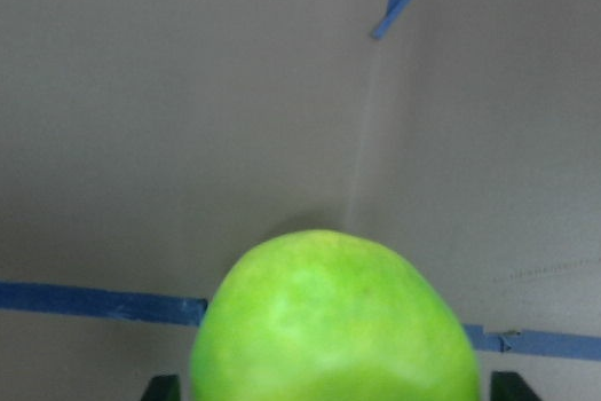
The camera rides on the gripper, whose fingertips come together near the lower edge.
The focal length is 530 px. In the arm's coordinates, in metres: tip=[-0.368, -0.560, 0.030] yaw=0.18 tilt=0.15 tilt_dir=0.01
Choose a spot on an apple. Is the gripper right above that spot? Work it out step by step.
Apple: at (331, 361)
Going straight down, the gripper lands at: (331, 387)
Offset right in the image ≈ -0.004 m
Offset up in the image ≈ 0.017 m
Image right, in the arm's axes = (cos(yaw), sin(yaw)) = (cos(0.18), sin(0.18)) = (0.984, 0.179)
Image up, in the arm's axes = (-sin(yaw), cos(yaw)) = (-0.179, 0.984)
Move = offset right × image right + offset up × image up = -0.004 × (0.984, 0.179) + 0.017 × (-0.179, 0.984) = (-0.007, 0.016) m
New position = tip + move = (-0.368, -0.560) + (-0.007, 0.016) = (-0.375, -0.544) m
Length of the move = √((-0.007)² + 0.016²) = 0.017 m
Lined up (within 0.02 m)? 0.017 < 0.02, so yes
